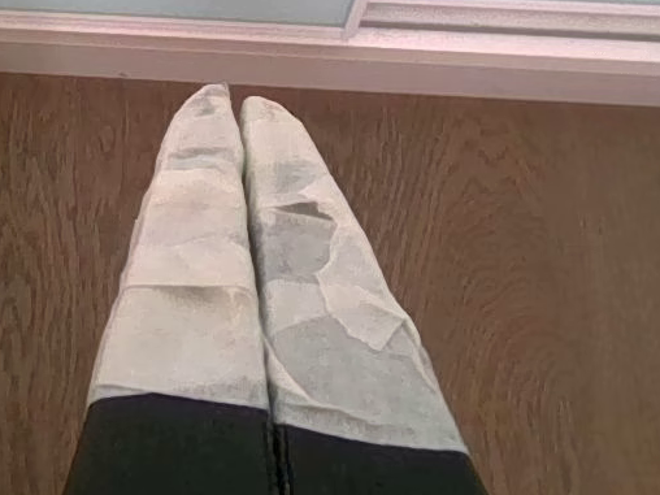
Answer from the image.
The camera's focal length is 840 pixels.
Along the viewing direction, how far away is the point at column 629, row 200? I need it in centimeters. 84.6 cm.
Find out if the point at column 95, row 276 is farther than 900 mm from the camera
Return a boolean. False
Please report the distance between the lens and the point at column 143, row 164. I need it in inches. 30.0 in.
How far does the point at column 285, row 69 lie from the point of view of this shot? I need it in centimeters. 78.1 cm.
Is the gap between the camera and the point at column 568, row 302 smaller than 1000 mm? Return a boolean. True
